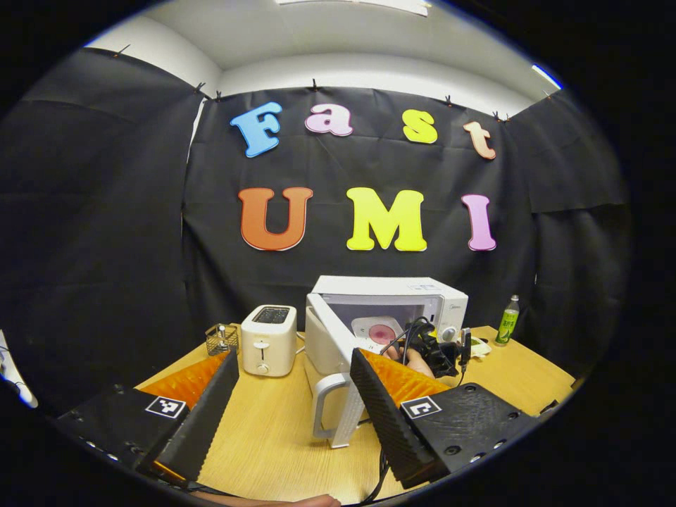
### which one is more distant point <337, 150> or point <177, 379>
point <337, 150>

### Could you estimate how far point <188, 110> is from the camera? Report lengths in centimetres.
68.1

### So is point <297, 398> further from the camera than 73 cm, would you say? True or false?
false

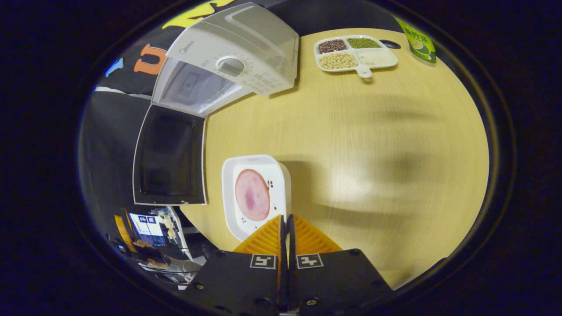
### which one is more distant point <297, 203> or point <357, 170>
point <297, 203>

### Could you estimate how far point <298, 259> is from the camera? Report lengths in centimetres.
6.2

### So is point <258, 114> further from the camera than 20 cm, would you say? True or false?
true

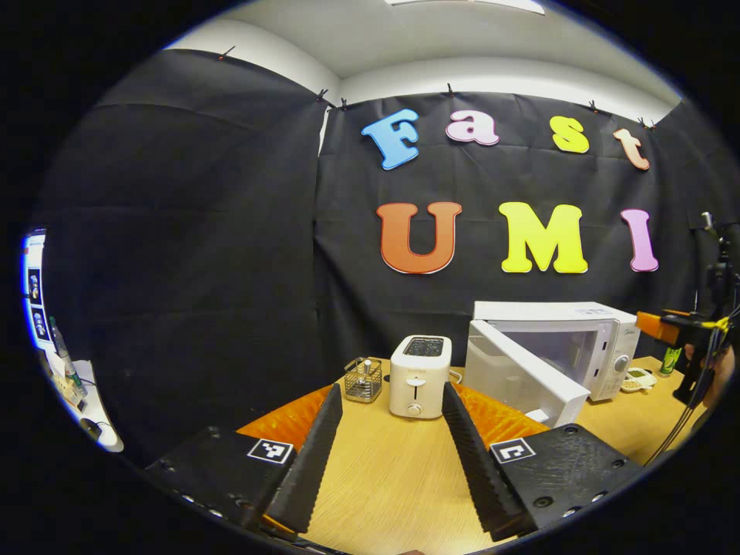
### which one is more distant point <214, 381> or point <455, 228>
point <455, 228>

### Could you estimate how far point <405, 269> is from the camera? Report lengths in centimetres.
85.8

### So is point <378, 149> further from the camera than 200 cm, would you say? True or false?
false

